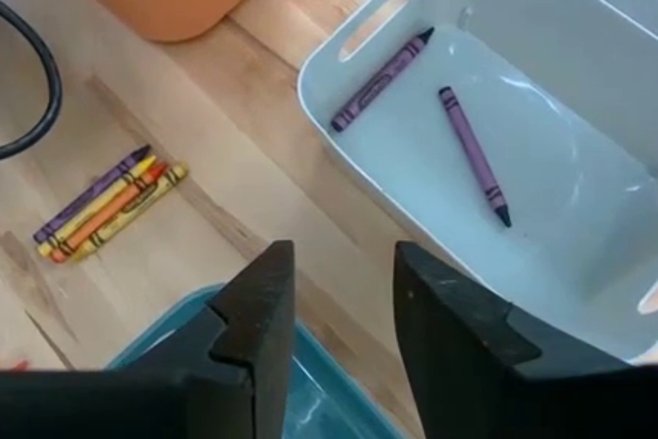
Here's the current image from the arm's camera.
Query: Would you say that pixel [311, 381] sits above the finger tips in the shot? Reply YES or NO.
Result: NO.
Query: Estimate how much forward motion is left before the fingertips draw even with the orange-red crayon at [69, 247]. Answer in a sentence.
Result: Along the tool axis, the orange-red crayon at [69, 247] sits beyond the tool tip by 17.9 cm.
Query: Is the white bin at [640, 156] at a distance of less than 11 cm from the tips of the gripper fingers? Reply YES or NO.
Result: NO
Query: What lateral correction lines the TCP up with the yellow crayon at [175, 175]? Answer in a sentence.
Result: Lining my fingers up with the yellow crayon at [175, 175] takes a sideways move of 9.4 cm to the left.
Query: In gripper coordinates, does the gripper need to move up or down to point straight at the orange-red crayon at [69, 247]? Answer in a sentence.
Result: To aim directly at the orange-red crayon at [69, 247], the end effector must shift, in its own frame, down.
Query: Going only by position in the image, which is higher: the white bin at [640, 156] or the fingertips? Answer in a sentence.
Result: The white bin at [640, 156] is higher in the image.
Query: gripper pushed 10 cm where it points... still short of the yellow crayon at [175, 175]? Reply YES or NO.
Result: YES
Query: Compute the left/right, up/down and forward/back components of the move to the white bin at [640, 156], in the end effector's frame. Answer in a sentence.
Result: The hand-frame displacement from the fingertips to the white bin at [640, 156] is 18.3 cm to the right, 2.8 cm down and 17.9 cm forward.
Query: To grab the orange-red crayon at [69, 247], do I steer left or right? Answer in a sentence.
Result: Relative to my fingers, the orange-red crayon at [69, 247] is on my left.
